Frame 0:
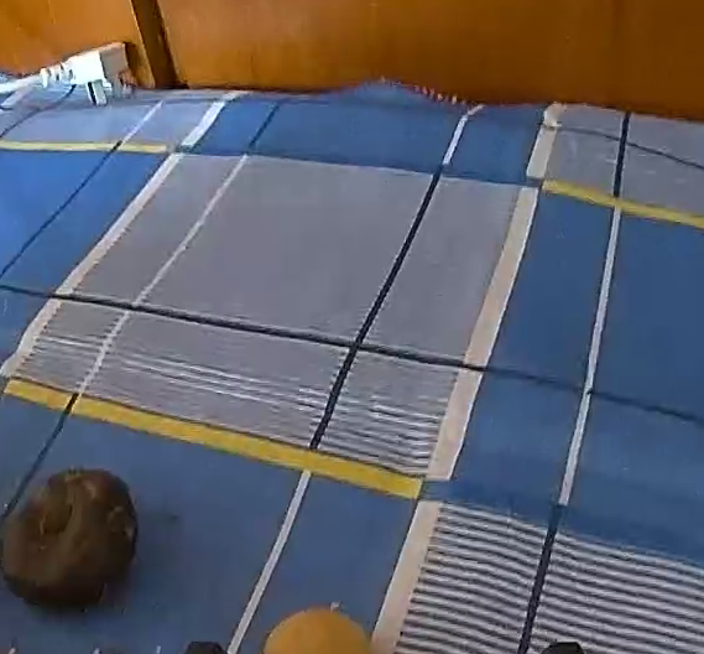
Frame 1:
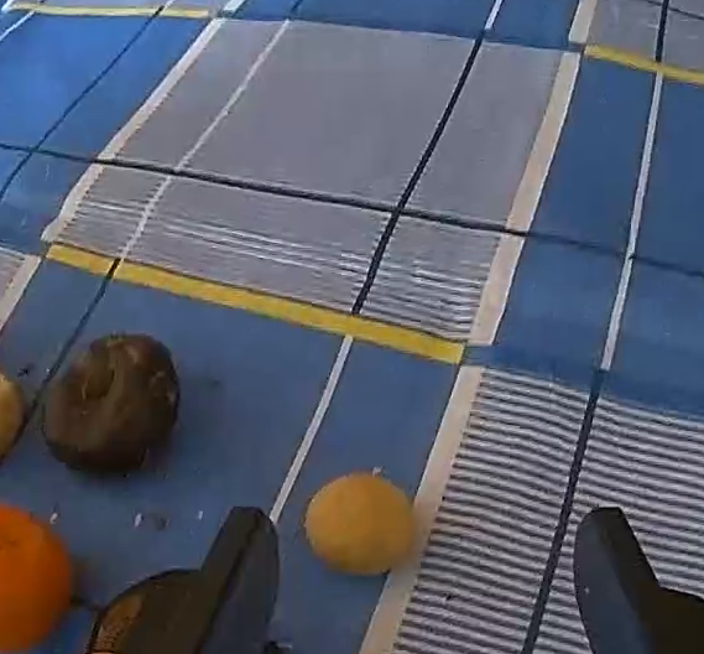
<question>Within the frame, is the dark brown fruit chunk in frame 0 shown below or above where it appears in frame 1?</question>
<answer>below</answer>
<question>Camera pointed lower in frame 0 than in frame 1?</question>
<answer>no</answer>
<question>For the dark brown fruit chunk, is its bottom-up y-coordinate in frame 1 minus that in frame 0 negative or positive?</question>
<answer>positive</answer>
